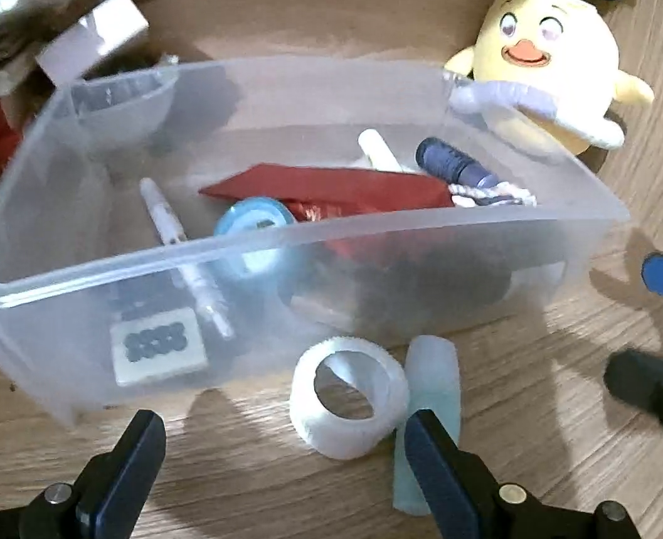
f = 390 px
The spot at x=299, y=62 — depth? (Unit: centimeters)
20.4
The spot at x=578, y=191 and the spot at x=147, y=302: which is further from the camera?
spot at x=578, y=191
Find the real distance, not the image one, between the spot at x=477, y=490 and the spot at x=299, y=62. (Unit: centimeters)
22.2
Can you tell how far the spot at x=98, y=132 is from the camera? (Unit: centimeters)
18.6
